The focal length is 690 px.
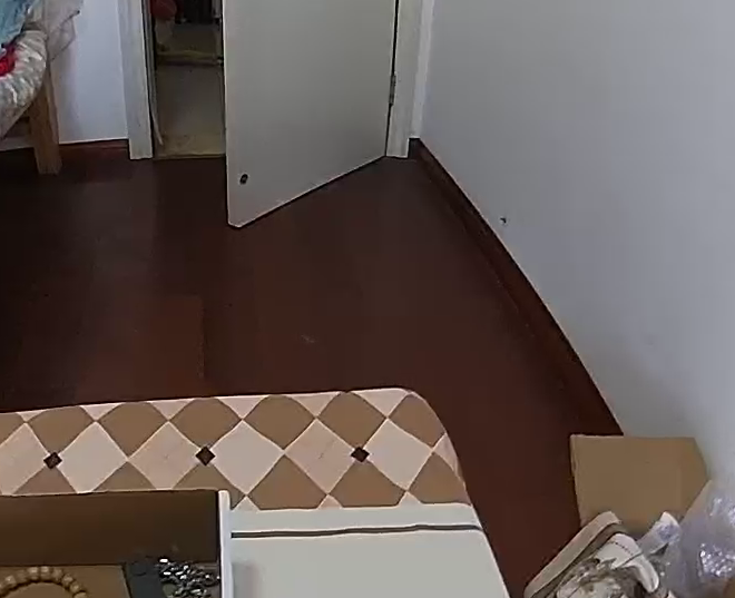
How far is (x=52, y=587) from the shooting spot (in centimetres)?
38.1

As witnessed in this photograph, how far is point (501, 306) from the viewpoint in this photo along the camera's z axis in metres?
1.646

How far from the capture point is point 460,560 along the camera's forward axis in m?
0.454

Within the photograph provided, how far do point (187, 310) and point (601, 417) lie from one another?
88.7 cm

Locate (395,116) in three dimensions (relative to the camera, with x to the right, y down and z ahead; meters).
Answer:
(0.116, -0.629, 2.314)

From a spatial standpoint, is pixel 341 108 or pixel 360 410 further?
pixel 341 108

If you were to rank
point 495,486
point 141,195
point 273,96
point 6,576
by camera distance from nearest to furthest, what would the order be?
point 6,576 < point 495,486 < point 273,96 < point 141,195

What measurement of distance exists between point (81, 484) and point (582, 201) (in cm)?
114.3

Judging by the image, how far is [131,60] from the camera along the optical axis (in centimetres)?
202.3

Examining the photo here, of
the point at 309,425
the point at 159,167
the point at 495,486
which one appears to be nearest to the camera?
the point at 309,425

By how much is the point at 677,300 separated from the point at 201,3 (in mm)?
4368

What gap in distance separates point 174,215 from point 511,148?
0.921 metres

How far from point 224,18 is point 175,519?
4.515ft

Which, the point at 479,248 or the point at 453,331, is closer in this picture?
the point at 453,331

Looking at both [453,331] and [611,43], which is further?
[453,331]

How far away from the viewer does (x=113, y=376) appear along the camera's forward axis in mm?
1249

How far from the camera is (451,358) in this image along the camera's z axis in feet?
4.729

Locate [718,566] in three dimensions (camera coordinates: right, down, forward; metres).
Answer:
(0.490, 0.314, 0.788)

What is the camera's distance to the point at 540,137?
150.4 centimetres

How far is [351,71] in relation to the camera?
2037 mm

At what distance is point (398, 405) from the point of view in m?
0.585

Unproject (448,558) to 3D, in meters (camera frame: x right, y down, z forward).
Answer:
(0.061, 0.176, 0.454)

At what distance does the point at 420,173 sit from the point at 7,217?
1.321 meters
